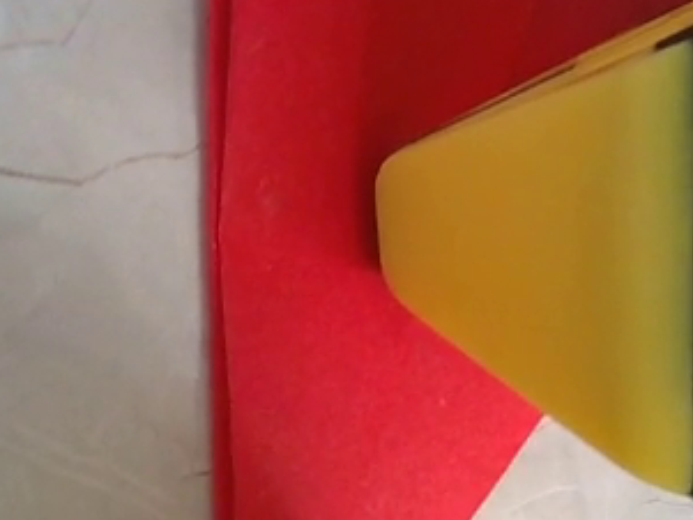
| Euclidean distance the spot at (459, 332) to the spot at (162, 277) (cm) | 3 |
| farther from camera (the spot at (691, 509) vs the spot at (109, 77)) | spot at (691, 509) |
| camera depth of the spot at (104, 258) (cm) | 8 |
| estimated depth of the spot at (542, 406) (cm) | 8 |
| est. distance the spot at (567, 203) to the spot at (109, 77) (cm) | 4 |
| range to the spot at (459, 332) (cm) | 9 |
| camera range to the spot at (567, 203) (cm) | 7 |
